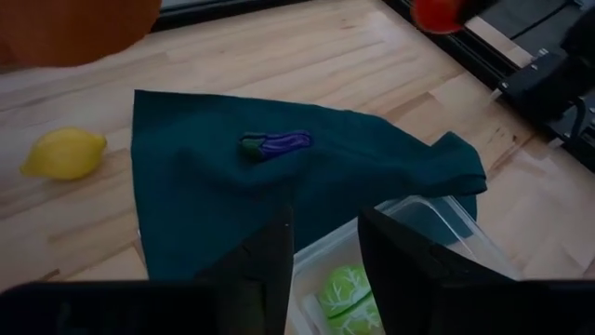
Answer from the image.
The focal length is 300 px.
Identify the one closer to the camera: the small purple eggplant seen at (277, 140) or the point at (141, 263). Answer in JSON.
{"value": "point at (141, 263)"}
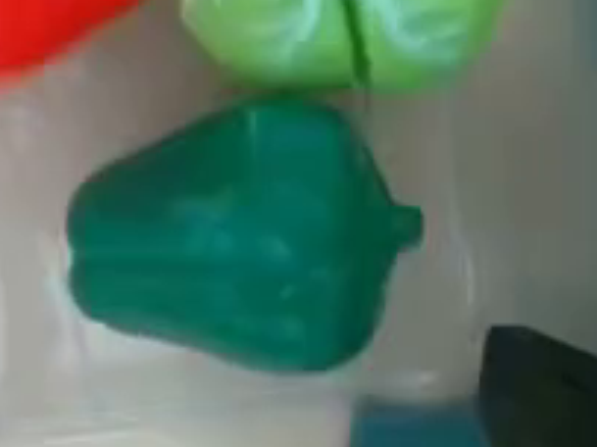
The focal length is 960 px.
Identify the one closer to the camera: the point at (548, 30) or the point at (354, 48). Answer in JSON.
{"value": "point at (354, 48)"}
